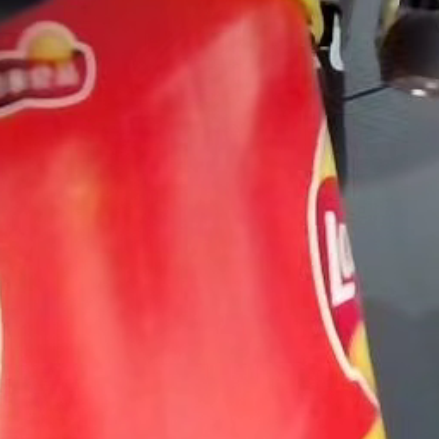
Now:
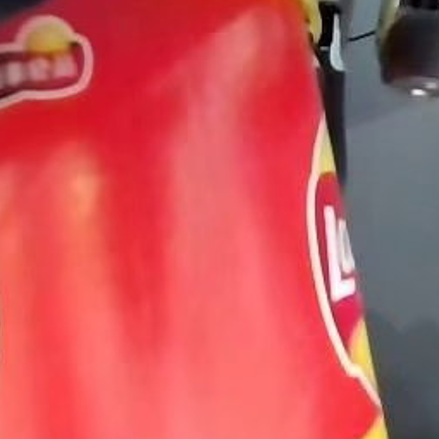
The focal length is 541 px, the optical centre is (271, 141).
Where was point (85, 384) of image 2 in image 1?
moved
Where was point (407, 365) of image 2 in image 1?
out of view
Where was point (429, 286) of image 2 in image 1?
out of view
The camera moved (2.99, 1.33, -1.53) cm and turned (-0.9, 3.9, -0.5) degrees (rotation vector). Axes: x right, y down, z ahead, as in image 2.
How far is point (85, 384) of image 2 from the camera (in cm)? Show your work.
Match in image 1: it moved, so can't triangulate
Depth ≈ 6.0 cm
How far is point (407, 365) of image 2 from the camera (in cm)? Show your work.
Match in image 1: out of view, so can't triangulate
Depth ≈ 32.1 cm
